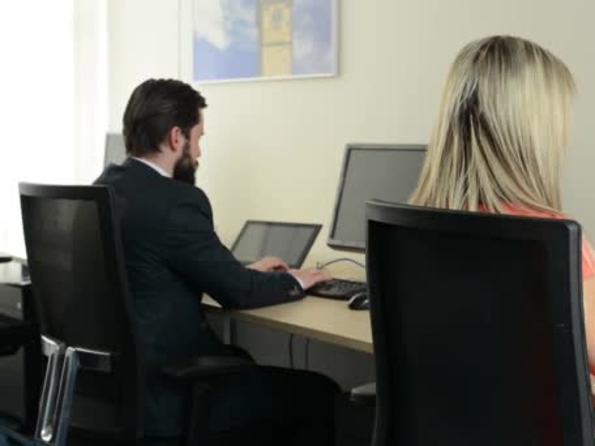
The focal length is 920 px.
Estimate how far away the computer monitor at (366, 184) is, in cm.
276.2
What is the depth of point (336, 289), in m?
2.598
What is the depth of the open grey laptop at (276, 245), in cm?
311.3
